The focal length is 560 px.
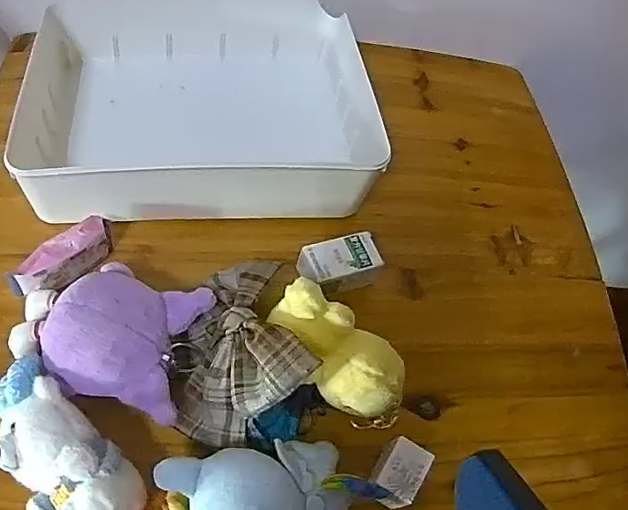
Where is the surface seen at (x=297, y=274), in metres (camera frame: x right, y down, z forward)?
(-0.013, 0.016, 0.461)

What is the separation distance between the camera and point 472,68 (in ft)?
2.150

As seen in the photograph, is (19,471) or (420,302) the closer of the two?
(19,471)

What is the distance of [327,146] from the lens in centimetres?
53.3

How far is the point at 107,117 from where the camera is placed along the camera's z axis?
51.1cm

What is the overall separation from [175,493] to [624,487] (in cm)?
38.2

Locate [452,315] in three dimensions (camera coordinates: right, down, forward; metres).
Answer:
(0.119, 0.050, 0.467)

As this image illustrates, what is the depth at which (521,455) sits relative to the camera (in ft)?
1.356

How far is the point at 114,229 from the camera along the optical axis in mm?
453

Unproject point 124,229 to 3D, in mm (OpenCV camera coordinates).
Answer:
(-158, -22, 455)

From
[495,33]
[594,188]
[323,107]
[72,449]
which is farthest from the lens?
[594,188]

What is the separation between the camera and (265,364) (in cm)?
34.5

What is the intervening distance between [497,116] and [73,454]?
55.2cm

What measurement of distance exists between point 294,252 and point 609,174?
73.5cm

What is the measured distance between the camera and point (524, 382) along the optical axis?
447mm

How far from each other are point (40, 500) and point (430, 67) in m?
0.597

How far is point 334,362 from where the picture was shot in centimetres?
36.4

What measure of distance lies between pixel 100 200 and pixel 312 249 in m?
0.174

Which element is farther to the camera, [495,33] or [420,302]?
[495,33]

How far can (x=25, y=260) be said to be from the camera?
42.6cm

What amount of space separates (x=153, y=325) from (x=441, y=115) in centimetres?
39.5

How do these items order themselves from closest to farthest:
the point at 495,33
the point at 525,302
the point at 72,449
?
the point at 72,449 < the point at 525,302 < the point at 495,33

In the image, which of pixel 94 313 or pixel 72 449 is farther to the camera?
pixel 94 313
